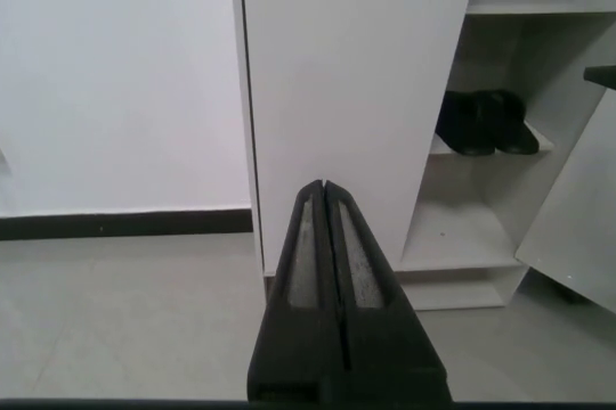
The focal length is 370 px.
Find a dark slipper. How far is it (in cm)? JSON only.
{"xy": [460, 131], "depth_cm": 51.4}
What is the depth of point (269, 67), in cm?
35.9
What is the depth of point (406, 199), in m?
0.48
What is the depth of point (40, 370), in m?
0.57
